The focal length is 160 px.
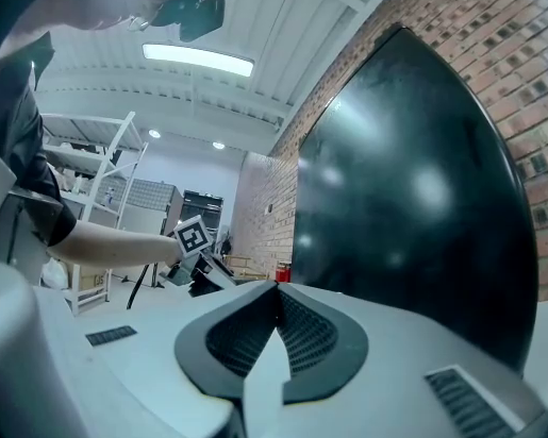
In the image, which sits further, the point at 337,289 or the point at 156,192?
the point at 156,192

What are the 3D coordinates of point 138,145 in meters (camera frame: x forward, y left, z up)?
(1.519, 1.668, 0.855)

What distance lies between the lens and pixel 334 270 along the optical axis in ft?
0.746

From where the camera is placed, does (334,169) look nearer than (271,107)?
Yes

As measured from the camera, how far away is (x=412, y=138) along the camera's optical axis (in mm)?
124

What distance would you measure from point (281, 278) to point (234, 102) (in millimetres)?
2478

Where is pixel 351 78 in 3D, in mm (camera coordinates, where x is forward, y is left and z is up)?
(217, -145, 264)

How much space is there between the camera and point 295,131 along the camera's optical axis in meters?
1.573

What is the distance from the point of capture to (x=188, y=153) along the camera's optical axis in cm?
472.0

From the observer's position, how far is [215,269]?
1.147 ft

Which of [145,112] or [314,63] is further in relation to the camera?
[145,112]

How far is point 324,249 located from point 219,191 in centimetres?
526.5

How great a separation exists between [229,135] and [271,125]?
68.9 cm

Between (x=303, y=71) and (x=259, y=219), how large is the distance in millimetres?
2038

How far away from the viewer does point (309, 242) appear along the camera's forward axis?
0.318 m

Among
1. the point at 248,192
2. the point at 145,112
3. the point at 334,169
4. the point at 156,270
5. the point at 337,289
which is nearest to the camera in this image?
the point at 337,289

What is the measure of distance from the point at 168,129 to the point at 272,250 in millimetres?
2453

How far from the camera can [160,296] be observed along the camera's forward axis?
6.467 ft

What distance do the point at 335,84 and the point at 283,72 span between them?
98.1 centimetres

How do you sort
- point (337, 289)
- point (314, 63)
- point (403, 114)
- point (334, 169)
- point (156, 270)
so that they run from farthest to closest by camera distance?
1. point (156, 270)
2. point (314, 63)
3. point (334, 169)
4. point (337, 289)
5. point (403, 114)

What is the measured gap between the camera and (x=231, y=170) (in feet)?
17.075

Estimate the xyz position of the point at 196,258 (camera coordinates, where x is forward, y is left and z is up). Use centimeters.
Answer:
(33.0, 16.7, -8.8)

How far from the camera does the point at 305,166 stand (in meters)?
0.383
